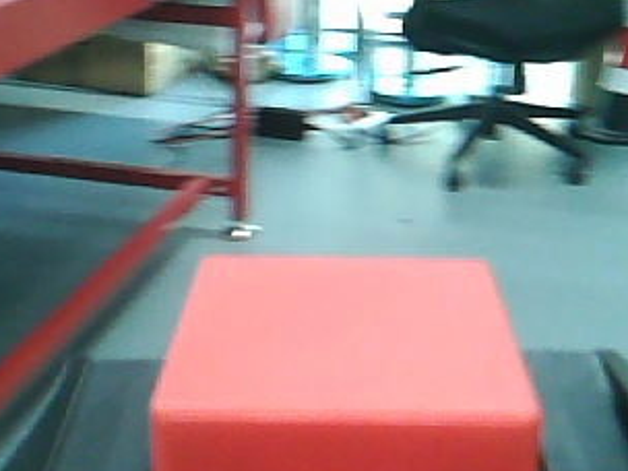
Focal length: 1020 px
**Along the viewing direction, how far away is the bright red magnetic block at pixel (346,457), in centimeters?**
about 8.7 cm

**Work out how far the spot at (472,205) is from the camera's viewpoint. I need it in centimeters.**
about 249.3 cm

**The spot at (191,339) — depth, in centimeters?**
about 9.6 cm

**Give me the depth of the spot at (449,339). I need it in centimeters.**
about 9.6 cm

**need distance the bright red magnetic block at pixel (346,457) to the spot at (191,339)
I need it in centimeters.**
about 1.9 cm

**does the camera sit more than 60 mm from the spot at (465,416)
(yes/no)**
yes

